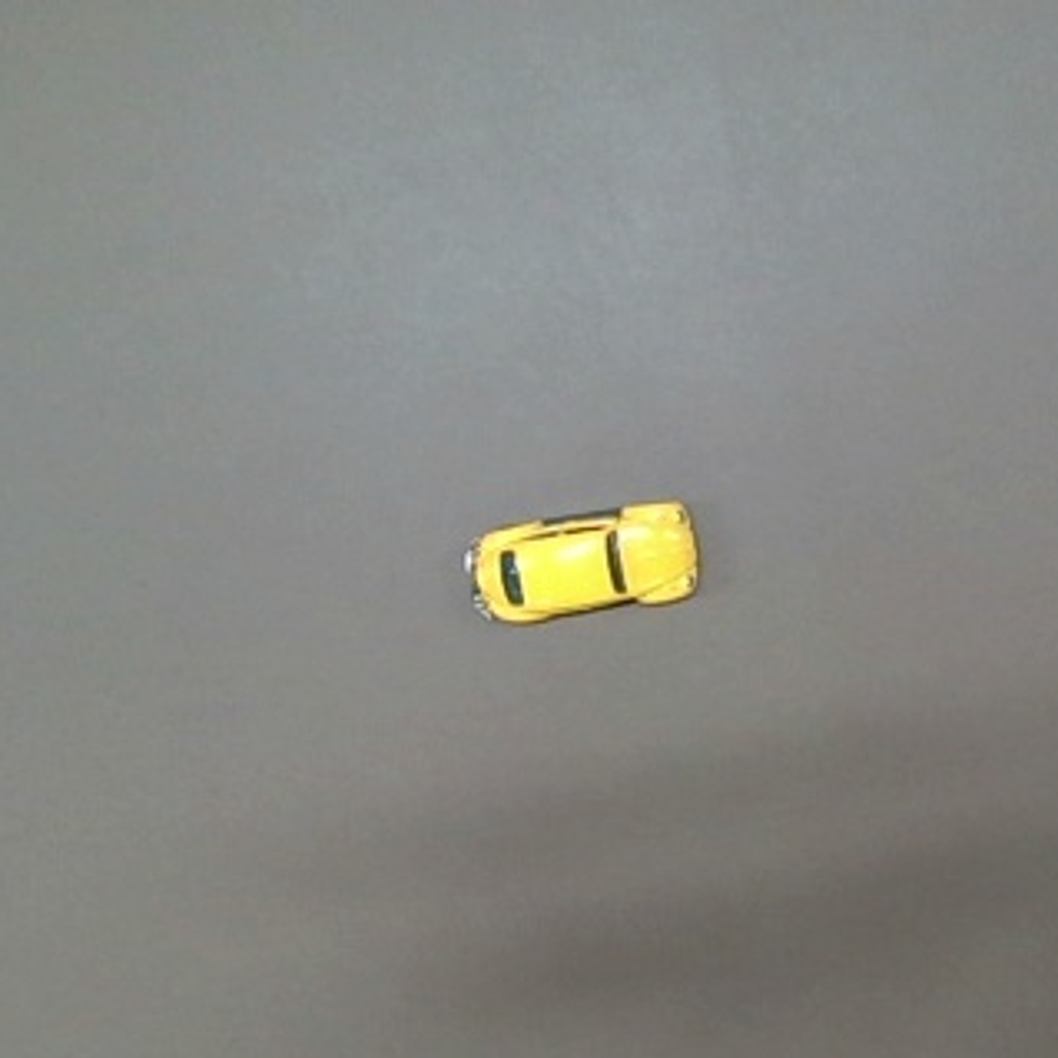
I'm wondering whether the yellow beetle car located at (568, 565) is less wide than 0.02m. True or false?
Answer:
false
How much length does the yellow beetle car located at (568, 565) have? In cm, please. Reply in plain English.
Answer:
A ruler laid along the yellow beetle car located at (568, 565) would read about 10.7cm.
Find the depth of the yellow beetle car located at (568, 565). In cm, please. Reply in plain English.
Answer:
Seen from the camera, the yellow beetle car located at (568, 565) lies at a depth of 60.2cm.
